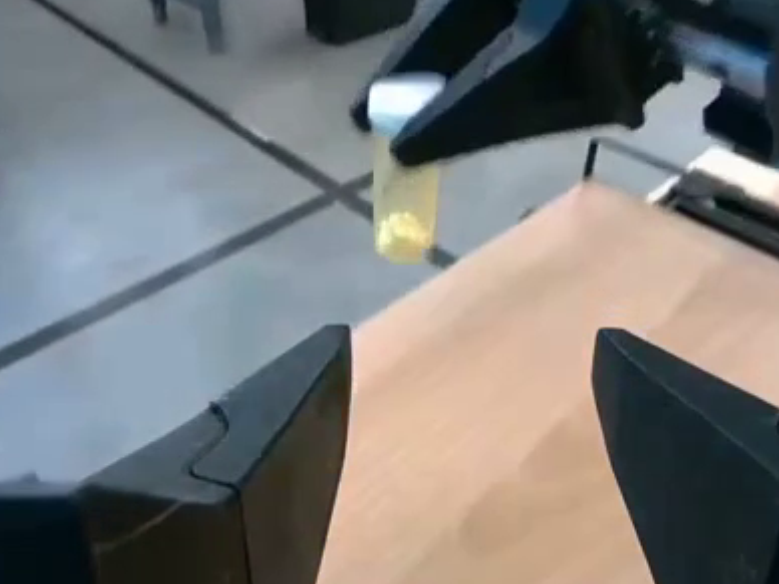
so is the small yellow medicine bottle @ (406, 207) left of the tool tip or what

yep

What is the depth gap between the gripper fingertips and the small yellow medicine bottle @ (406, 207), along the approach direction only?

0.119 m

